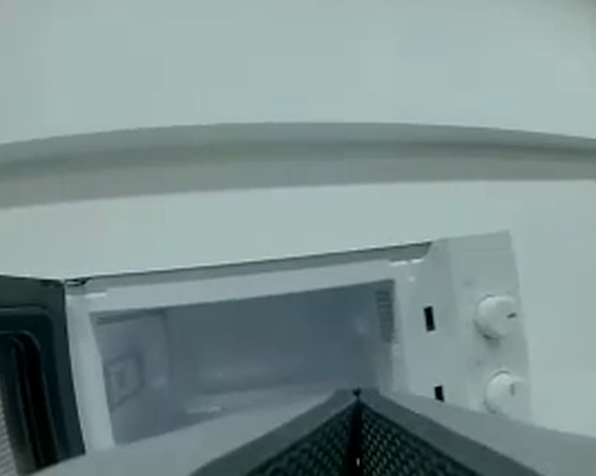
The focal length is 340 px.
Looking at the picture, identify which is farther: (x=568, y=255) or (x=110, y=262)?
(x=568, y=255)

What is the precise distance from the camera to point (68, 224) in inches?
36.65

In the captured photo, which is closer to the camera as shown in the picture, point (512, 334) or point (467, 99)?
point (512, 334)

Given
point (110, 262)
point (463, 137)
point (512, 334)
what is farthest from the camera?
point (463, 137)

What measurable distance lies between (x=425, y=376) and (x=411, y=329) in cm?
4.8

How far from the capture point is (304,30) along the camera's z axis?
98.3cm

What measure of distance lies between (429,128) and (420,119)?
0.177 feet

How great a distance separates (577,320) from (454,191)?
78.1 centimetres

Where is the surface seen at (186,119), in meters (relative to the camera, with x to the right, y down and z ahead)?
(-0.309, -0.319, 0.882)

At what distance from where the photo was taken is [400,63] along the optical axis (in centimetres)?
100.7

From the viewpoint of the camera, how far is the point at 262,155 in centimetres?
104.2

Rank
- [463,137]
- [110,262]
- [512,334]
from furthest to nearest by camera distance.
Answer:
1. [463,137]
2. [110,262]
3. [512,334]

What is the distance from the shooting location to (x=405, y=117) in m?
0.968

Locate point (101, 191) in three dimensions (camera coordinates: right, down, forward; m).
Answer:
(-0.594, -0.137, 0.960)

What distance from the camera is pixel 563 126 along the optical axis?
1072 millimetres

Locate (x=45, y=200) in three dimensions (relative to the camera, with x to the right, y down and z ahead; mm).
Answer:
(-778, -110, 933)

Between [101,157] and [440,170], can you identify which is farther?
[440,170]

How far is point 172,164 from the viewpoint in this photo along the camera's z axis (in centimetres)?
100.1

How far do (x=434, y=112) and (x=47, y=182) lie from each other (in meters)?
1.238

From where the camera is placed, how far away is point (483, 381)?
258mm

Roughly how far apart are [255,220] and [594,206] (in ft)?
4.933

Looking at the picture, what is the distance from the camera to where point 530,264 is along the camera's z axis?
1.099 m

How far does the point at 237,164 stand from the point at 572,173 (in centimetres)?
143.6
